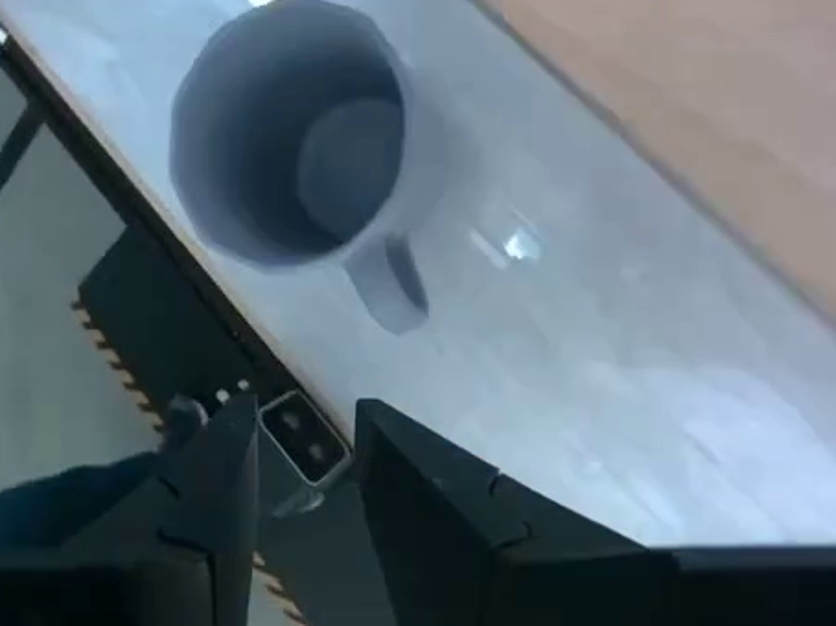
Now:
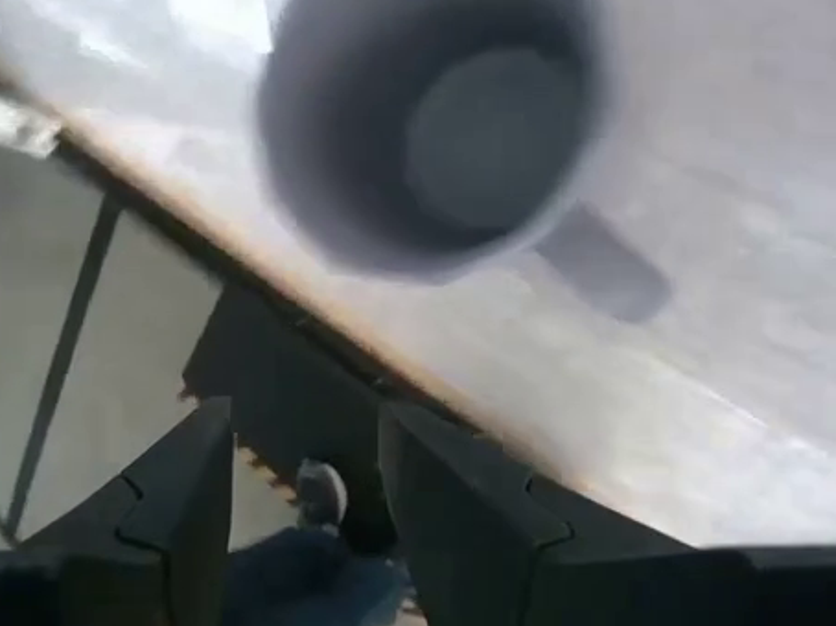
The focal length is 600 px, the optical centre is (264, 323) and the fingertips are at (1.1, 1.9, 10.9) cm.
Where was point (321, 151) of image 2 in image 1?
[222, 158]
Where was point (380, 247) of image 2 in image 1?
[253, 242]
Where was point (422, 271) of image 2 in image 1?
[280, 264]
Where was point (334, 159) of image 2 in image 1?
[232, 166]
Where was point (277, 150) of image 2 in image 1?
[187, 153]
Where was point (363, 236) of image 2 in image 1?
[243, 232]
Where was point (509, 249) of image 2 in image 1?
[335, 257]
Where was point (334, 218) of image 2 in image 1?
[222, 215]
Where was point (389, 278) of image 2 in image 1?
[255, 266]
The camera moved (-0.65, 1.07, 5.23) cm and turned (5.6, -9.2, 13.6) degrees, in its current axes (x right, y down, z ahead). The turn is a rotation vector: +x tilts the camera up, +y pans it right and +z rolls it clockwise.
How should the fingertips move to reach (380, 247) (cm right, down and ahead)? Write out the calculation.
Same point in image 1: (253, 242)
Lens distortion: small
With the camera's turn undone = (253, 242) rotated by (-5.6, 9.2, -13.6) degrees = (337, 294)
Shift in y = 294 - 247 = 47 px
Pixels from centre = 294 - 323 = -29 px
Depth = (focal length × move down - pixels from centre × move ahead) / shift = (600 × 1.07 - (-29) × 5.23) / 47 = (642 - (-151.67)) / 47 = 793.67 / 47 = 16.9 cm
Right of the camera = (x - centre x) × depth / focal length = (380 - 264) × 16.9 / 600 = 3.3 cm
Down from the camera = (y - centre y) × depth / focal length = (247 - 323) × 16.9 / 600 = -2.1 cm
Offset = (right, down, depth) - fingertips = (3.3, -2.1, 16.9) - (1.1, 1.9, 10.9) = (2.2, -4.0, 6.0) cm
Would the fingertips close on that exact spot? no
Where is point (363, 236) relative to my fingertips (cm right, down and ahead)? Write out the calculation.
Same point in image 1: (243, 232)
Lens distortion: small
With the camera's turn undone = (243, 232) rotated by (-5.6, 9.2, -13.6) degrees = (325, 287)
Shift in y = 287 - 236 = 51 px
Pixels from centre = 287 - 323 = -36 px
Depth = (focal length × move down - pixels from centre × move ahead) / shift = (600 × 1.07 - (-36) × 5.23) / 51 = (642 - (-188.28)) / 51 = 830.28 / 51 = 16.3 cm
Right of the camera = (x - centre x) × depth / focal length = (363 - 264) × 16.3 / 600 = 2.7 cm
Down from the camera = (y - centre y) × depth / focal length = (236 - 323) × 16.3 / 600 = -2.4 cm
Offset = (right, down, depth) - fingertips = (2.7, -2.4, 16.3) - (1.1, 1.9, 10.9) = (1.6, -4.3, 5.4) cm
Would the fingertips close on that exact spot? no
